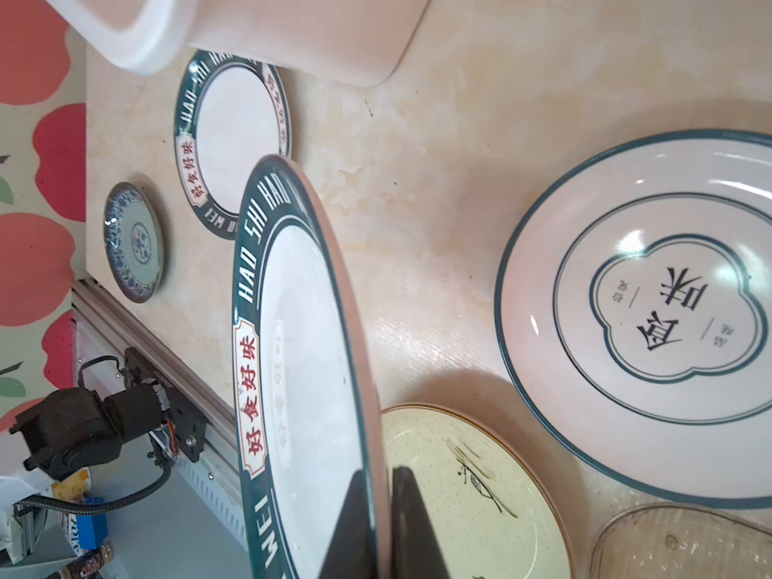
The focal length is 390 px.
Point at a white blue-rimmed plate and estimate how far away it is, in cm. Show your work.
Pixel: (715, 298)
Edges: (715, 131), (715, 505)
Size in the image = 505 − 131 = 374 px
Real size ≈ 17.7 cm
Depth = focal length × real size / size in the image = 390 × 17.7 / 374 = 18.5 cm
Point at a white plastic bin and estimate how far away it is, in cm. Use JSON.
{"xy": [306, 0], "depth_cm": 19.0}
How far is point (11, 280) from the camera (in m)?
0.63
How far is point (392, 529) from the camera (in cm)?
7.5
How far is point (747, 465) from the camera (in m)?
0.20
